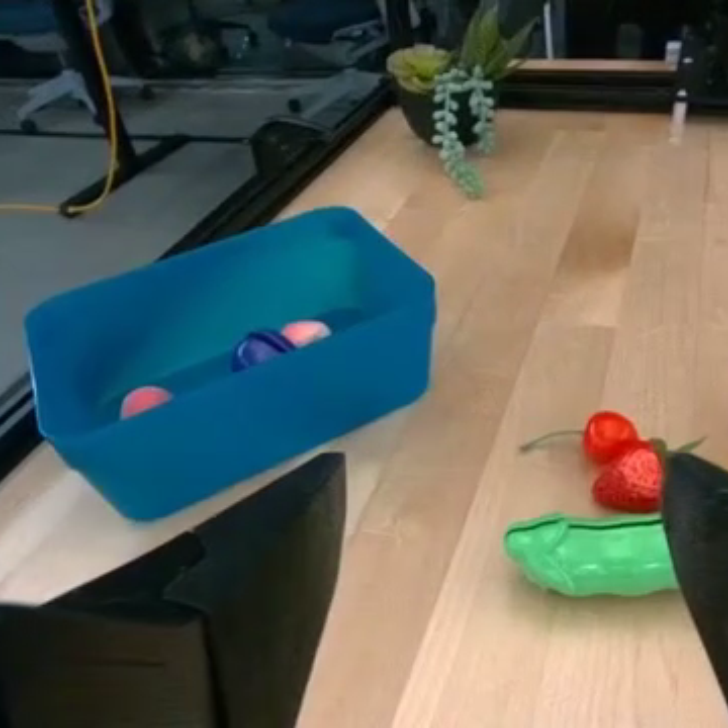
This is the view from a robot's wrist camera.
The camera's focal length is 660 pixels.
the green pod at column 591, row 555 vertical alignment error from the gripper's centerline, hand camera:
Down by 0.091 m.
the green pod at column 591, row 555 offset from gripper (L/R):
Right by 0.042 m.
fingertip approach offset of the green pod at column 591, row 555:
0.108 m.
